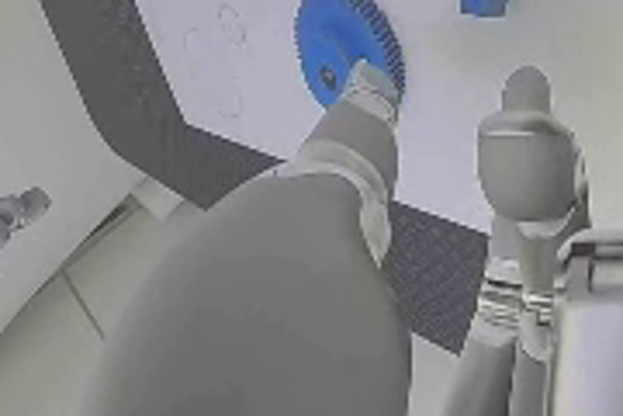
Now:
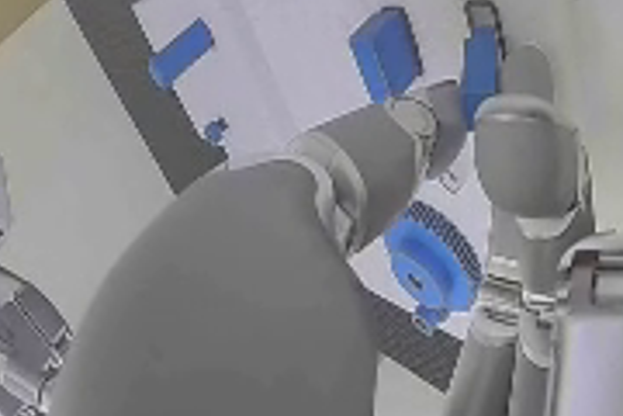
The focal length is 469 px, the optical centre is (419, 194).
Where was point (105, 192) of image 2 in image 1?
[26, 143]
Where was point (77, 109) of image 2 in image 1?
[3, 51]
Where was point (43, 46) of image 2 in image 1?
out of view
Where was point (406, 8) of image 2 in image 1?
out of view
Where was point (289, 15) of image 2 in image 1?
out of view
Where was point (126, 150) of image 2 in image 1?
[50, 101]
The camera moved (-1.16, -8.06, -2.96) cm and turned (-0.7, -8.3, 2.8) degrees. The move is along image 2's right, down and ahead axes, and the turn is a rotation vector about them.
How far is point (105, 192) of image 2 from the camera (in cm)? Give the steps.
In image 1: (26, 143)
Lens distortion: too large to triangulate
Depth ~ 132.4 cm
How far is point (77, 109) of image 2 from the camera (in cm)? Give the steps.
In image 1: (3, 51)
Lens distortion: too large to triangulate
Depth ~ 120.7 cm
